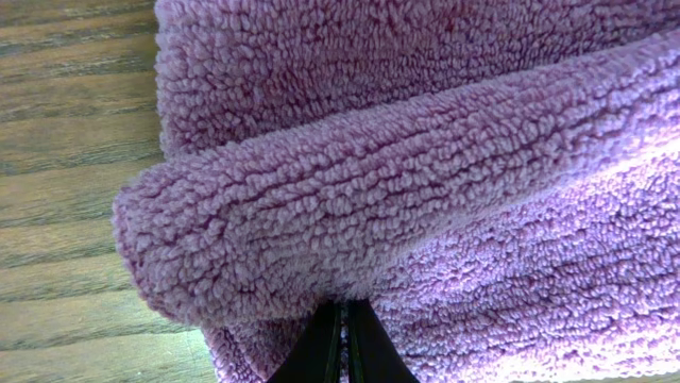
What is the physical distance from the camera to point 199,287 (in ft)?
0.223

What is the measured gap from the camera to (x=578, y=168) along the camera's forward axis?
75 mm

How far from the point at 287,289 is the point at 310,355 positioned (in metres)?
0.018

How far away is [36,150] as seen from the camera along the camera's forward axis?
0.074 meters

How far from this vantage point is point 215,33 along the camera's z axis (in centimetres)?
6.9

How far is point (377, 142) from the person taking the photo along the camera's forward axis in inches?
2.82

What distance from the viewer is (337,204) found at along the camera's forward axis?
2.75 inches

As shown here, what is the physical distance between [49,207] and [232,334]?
0.169ft

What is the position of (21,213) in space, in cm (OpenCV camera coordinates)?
(-7.3, 0.5, 7.8)

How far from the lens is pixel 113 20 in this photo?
0.068m

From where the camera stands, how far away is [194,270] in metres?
0.068

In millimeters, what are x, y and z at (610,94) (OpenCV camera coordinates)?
(56, -21, 72)

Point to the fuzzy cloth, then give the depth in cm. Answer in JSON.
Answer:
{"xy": [425, 160], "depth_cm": 7.1}

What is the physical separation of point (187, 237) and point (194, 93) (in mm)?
30

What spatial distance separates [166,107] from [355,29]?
0.141ft
